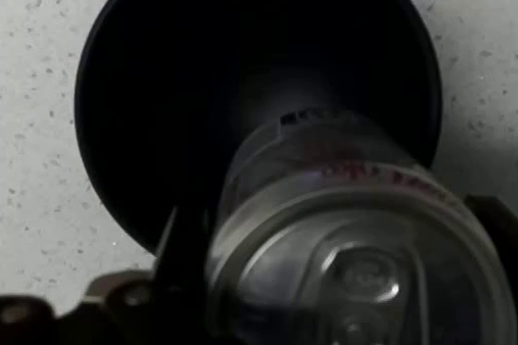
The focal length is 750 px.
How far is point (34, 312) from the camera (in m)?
0.12
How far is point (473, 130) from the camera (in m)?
0.31
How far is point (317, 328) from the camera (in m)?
0.14
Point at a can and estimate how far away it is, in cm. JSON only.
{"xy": [365, 264], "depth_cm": 14.0}
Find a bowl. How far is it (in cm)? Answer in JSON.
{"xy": [199, 44], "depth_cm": 28.1}
